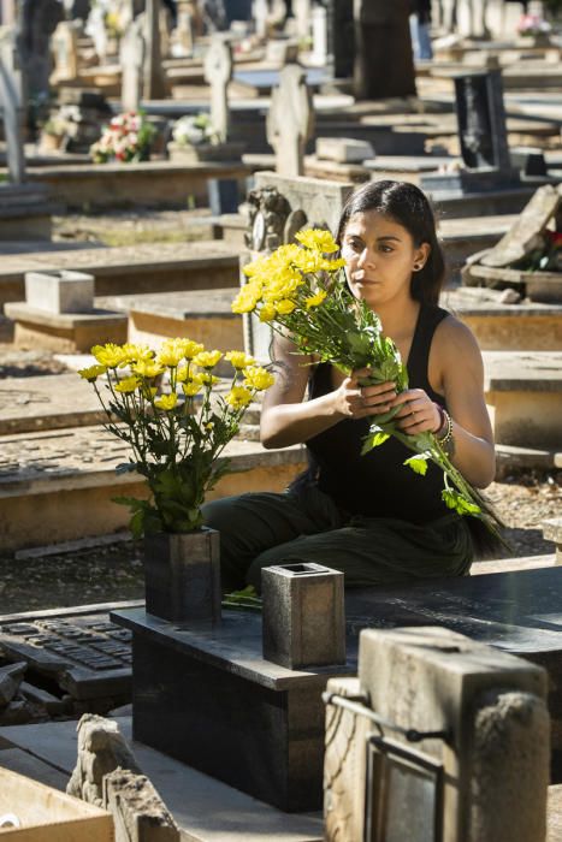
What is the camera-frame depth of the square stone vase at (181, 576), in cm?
443.4
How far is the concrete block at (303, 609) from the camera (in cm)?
406.2
